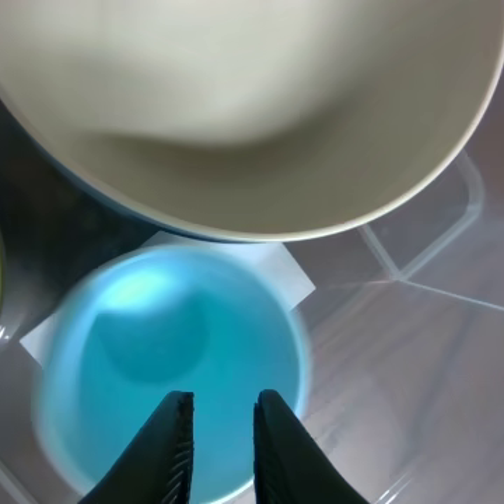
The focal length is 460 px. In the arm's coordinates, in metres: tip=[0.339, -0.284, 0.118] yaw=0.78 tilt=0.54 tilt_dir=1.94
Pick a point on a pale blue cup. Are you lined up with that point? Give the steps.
Pale blue cup: pixel (174, 322)
Going straight down, the gripper lands at: (151, 336)
Gap right in the image: about 0.009 m
Gap up in the image: about 0.006 m
Image right, in the arm's axes = (cos(yaw), sin(yaw)) = (cos(0.78), sin(0.78)) = (0.711, 0.703)
Image up, in the arm's axes = (-sin(yaw), cos(yaw)) = (-0.703, 0.711)
Move = gap right * image right + gap up * image up = 0.009 * (0.711, 0.703) + 0.006 * (-0.703, 0.711) = (0.002, 0.011) m
New position = tip + move = (0.339, -0.284) + (0.002, 0.011) = (0.341, -0.273) m
Length of the move = sqrt(0.002^2 + 0.011^2) = 0.011 m
Lined up (within 0.02 m)? 0.011 < 0.02, so yes
